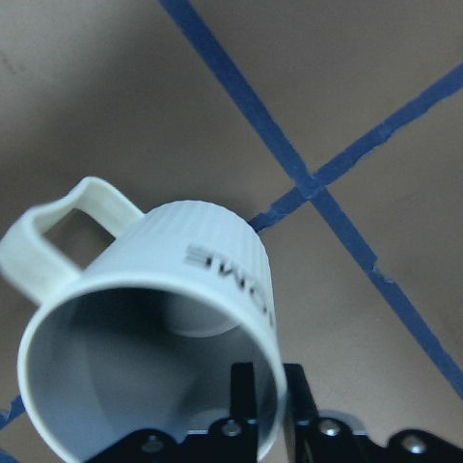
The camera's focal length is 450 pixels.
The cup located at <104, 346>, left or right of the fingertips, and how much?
left by 2.6 inches
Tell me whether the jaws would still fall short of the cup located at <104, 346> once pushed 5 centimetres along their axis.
no
